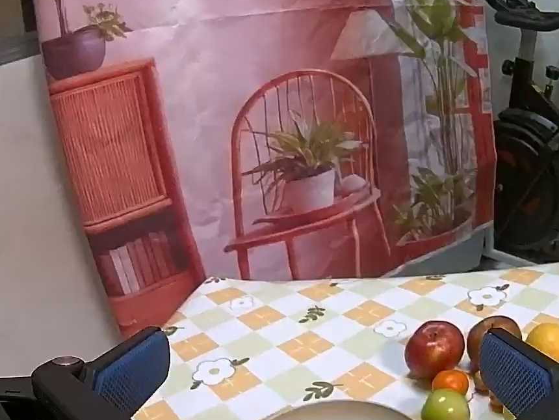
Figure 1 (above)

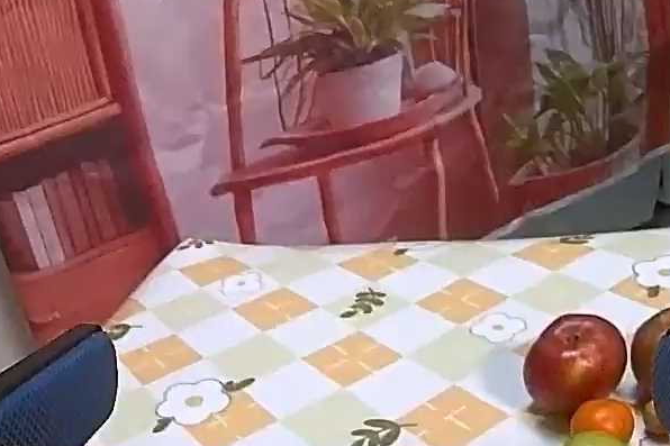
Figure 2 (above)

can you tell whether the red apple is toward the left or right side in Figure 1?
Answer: right
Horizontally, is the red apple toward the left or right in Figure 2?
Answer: right
